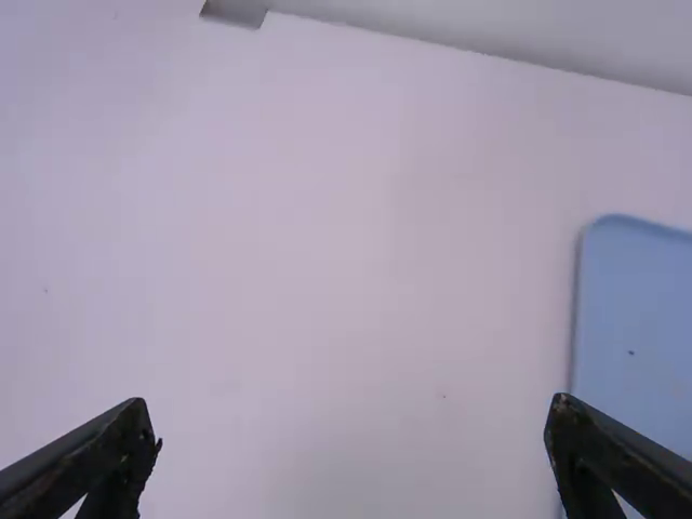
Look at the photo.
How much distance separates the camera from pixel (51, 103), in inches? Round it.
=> 15 inches
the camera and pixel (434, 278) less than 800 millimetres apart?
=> yes
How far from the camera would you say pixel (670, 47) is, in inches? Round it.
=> 16 inches
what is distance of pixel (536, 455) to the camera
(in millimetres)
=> 286 millimetres
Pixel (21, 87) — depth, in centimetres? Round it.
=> 39 centimetres
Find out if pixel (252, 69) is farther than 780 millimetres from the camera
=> no
